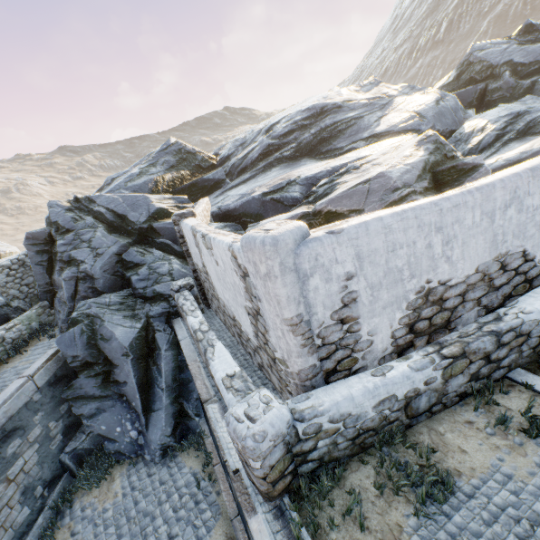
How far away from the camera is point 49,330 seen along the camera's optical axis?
1160cm

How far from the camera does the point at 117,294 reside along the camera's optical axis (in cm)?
990

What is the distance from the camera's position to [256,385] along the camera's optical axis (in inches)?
229

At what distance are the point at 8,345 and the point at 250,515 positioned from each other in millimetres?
11457

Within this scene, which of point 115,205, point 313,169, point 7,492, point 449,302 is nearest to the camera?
point 449,302

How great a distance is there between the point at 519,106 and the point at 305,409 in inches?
678

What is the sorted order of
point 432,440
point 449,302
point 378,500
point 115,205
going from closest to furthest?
point 378,500
point 432,440
point 449,302
point 115,205

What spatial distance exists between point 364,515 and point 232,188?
15005 millimetres

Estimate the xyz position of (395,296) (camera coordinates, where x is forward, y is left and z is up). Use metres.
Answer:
(4.13, -1.78, -0.38)

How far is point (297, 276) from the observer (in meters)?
3.58

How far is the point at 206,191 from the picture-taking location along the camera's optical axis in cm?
1700

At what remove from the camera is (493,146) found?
12.1 m

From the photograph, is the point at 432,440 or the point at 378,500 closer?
the point at 378,500

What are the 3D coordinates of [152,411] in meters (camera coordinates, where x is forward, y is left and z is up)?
(9.00, 3.64, -4.38)

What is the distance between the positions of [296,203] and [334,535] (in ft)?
33.1

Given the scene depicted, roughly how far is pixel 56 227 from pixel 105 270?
3.37 metres

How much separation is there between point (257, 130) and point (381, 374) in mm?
19187

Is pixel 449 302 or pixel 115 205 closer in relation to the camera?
pixel 449 302

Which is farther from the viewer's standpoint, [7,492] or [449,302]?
[7,492]

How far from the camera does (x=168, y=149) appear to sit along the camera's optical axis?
1749 centimetres

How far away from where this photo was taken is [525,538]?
9.52 feet

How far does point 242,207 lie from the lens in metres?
12.6

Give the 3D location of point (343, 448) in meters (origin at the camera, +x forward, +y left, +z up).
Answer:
(3.96, -1.00, -2.43)
